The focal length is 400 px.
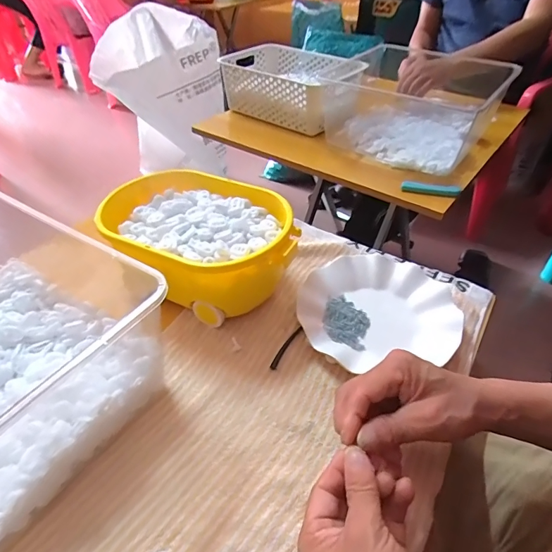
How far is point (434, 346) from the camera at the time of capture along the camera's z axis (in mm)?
438

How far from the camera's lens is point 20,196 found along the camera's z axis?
5.929 feet

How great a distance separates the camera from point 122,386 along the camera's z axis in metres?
0.349

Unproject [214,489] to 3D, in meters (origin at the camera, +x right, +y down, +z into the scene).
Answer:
(-0.053, 0.183, 0.341)

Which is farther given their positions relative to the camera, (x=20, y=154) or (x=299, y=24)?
(x=20, y=154)

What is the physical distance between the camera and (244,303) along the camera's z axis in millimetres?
460

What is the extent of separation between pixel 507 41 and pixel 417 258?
0.651 meters

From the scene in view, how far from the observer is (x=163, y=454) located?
364mm

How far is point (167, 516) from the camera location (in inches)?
12.91

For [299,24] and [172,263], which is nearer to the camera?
[172,263]

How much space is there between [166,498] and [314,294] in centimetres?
26.4

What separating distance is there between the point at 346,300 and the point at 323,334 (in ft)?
0.247

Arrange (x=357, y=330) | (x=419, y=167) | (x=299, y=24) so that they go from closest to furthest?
(x=357, y=330), (x=419, y=167), (x=299, y=24)

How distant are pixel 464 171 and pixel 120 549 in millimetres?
780

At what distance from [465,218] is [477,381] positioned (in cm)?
153.2

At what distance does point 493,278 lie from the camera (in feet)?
4.225

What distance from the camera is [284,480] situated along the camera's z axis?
1.134ft

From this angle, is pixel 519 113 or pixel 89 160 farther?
pixel 89 160

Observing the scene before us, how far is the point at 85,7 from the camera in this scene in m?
1.945

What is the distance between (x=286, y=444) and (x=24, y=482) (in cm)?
21.0

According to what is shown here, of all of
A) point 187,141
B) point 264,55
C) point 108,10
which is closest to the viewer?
point 264,55

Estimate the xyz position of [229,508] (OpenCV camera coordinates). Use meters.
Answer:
(-0.039, 0.193, 0.330)

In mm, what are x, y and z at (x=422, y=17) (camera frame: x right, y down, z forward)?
(480, -848, 1310)
